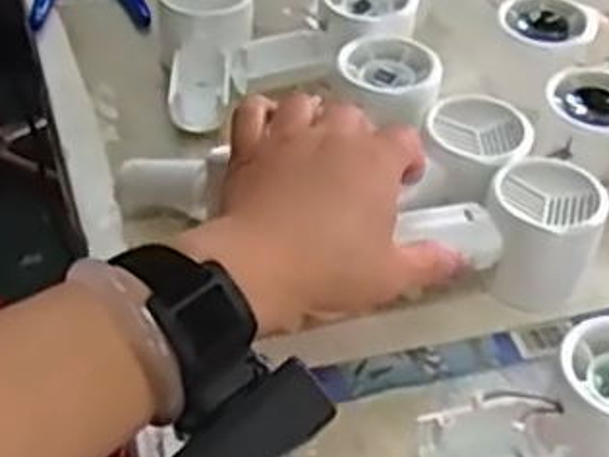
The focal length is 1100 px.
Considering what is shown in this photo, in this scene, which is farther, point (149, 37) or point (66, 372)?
point (149, 37)

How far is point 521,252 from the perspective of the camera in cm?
55.7

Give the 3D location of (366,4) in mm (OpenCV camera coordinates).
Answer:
(37, -137, 679)

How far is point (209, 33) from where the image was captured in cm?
66.7

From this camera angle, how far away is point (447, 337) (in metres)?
0.551

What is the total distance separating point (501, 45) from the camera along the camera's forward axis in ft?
2.349

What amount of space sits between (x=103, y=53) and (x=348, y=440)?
332 millimetres

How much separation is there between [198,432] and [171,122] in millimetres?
285

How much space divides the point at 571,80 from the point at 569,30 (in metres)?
0.065

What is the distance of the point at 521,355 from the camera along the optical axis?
55.0 centimetres

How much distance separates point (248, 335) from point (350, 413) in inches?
4.35

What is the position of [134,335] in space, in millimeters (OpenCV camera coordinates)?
(-62, 39, 397)

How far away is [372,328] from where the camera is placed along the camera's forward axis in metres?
0.550

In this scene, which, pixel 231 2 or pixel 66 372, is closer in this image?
pixel 66 372

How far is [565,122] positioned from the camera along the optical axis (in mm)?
619

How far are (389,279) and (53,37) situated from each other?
350 millimetres

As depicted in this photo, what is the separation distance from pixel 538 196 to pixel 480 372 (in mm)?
95

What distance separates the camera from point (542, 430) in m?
0.495

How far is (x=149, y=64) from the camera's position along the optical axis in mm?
695

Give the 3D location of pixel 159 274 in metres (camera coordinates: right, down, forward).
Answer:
(-0.055, 0.017, 0.413)
